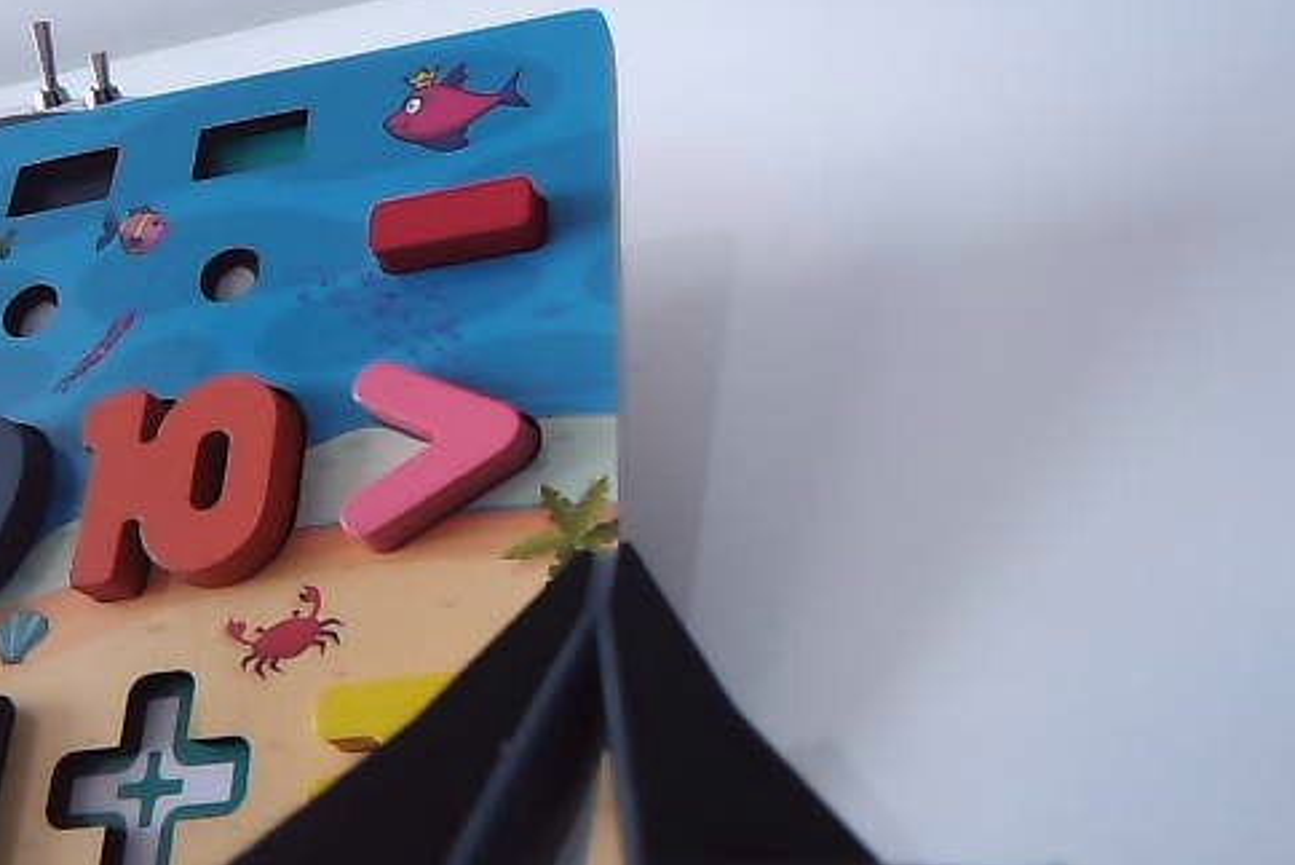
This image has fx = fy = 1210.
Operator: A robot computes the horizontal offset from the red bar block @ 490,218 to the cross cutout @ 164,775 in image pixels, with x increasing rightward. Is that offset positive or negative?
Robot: negative
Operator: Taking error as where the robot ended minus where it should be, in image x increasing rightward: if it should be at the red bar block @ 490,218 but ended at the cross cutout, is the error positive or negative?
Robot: negative
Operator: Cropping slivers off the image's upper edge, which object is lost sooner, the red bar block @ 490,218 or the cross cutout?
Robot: the red bar block
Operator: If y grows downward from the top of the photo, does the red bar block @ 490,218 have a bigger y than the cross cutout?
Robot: no
